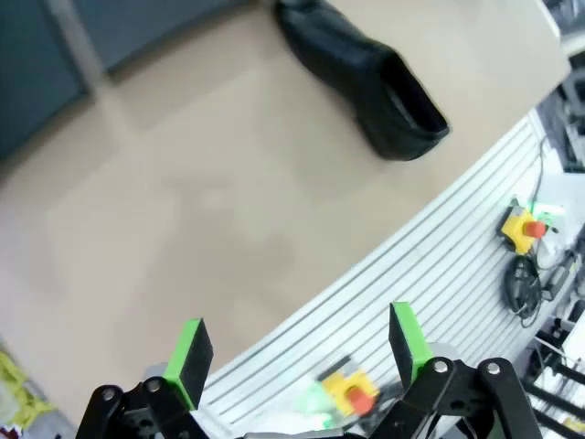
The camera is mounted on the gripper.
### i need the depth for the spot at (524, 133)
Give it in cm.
65.6 cm.

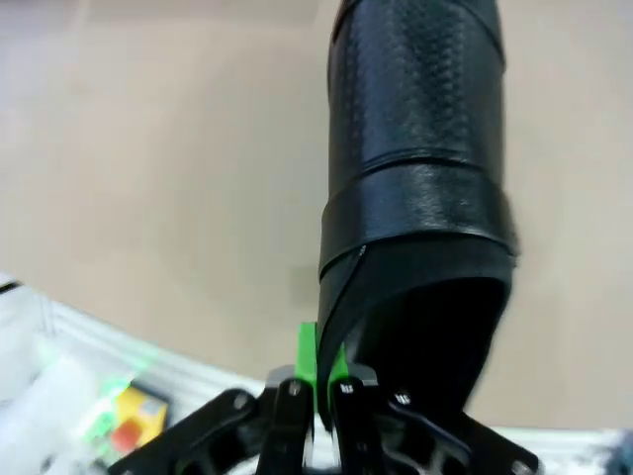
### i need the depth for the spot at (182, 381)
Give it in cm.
47.2 cm.

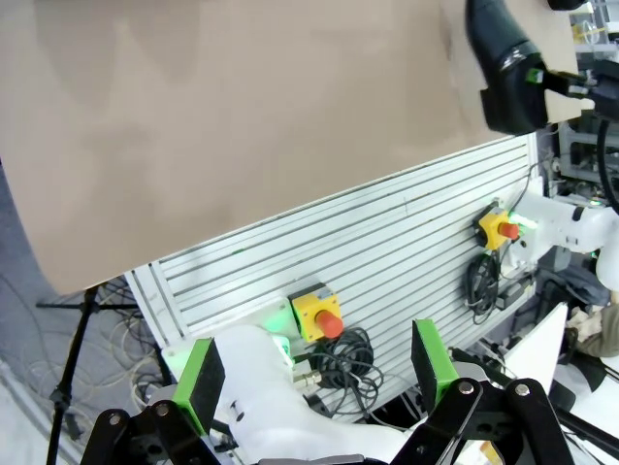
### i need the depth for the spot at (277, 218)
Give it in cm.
58.4 cm.

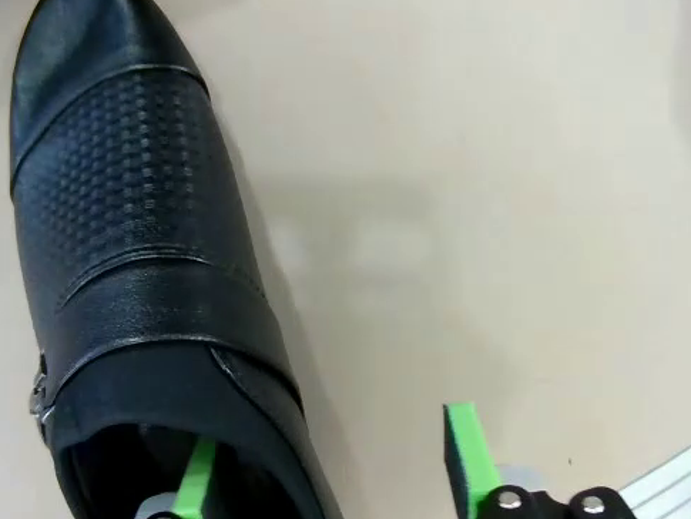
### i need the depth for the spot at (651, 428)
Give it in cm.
21.8 cm.

